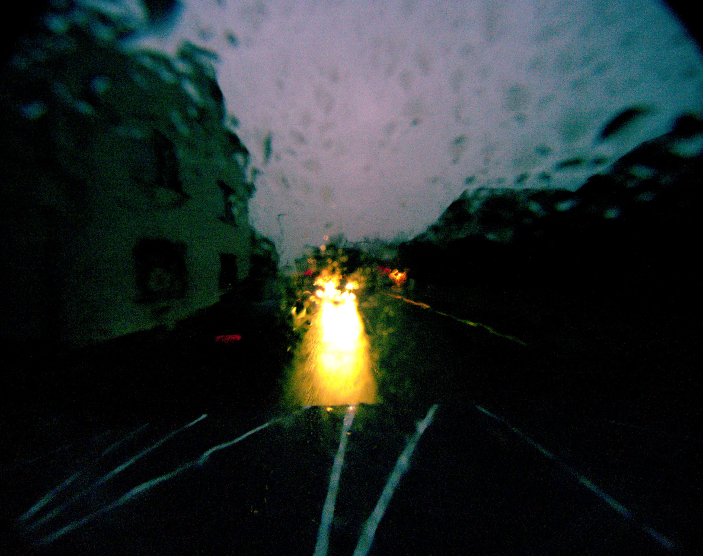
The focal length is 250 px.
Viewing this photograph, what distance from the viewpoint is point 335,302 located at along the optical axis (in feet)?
57.7

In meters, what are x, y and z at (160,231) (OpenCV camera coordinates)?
(-4.88, -1.24, 6.27)

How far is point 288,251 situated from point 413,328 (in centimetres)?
3170

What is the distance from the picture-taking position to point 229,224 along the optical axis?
32.6 feet

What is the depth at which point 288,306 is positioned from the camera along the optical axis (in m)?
5.82

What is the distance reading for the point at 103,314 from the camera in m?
4.76

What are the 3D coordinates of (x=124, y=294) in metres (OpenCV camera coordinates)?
(-4.83, 0.29, 5.21)

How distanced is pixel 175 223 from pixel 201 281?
2.00 meters

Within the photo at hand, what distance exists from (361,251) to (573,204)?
2625cm

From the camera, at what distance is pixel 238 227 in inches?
432

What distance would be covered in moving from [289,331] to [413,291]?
51.6 ft

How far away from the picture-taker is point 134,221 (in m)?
5.49

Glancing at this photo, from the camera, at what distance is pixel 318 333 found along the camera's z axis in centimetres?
775

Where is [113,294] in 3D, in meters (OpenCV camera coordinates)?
(-4.82, 0.29, 4.97)

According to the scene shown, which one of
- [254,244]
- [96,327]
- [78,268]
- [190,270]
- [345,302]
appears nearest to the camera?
[78,268]

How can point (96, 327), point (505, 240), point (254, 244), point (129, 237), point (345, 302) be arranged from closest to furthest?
point (96, 327) → point (129, 237) → point (505, 240) → point (345, 302) → point (254, 244)

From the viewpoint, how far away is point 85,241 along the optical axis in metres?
4.44

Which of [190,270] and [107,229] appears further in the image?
[190,270]

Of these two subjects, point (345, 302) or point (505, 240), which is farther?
point (345, 302)

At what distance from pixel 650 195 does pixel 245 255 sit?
13167 mm

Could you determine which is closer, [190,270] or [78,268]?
[78,268]

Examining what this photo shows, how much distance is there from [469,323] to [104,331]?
9533mm

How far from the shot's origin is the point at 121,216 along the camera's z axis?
5.16 meters
